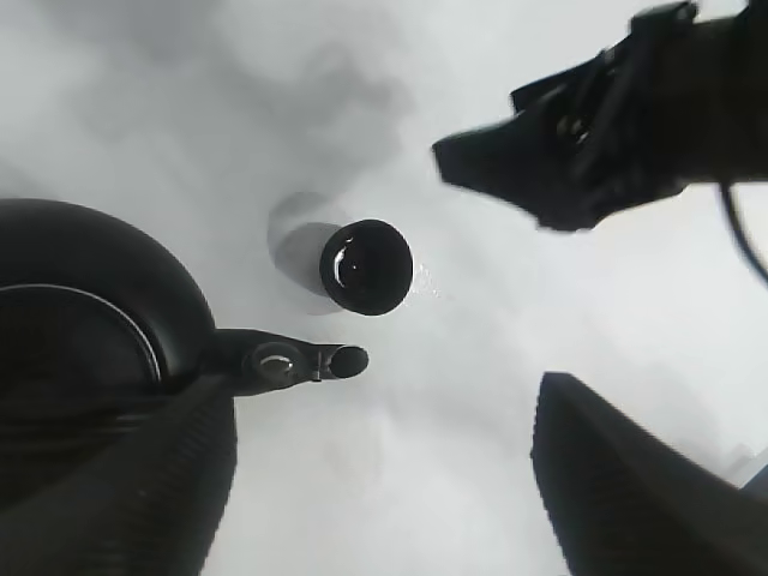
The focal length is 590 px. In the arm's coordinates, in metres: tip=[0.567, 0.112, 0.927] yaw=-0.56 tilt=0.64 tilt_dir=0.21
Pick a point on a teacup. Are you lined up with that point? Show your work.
Teacup: pixel (366, 265)
Where the gripper would land if lowered vertically: (182, 347)
Offset right in the image ≈ 0.097 m
Offset up in the image ≈ 0.044 m
Image right, in the arm's axes = (cos(yaw), sin(yaw)) = (cos(-0.56), sin(-0.56)) = (0.847, -0.531)
Image up, in the arm's axes = (-sin(yaw), cos(yaw)) = (0.531, 0.847)
Move = offset right · image right + offset up · image up = 0.097 · (0.847, -0.531) + 0.044 · (0.531, 0.847) = (0.106, -0.014) m
New position = tip + move = (0.567, 0.112) + (0.106, -0.014) = (0.673, 0.098) m
Length of the move = √(0.106² + (-0.014)²) = 0.107 m
Lined up (within 0.02 m)? 0.107 ≥ 0.02, so no
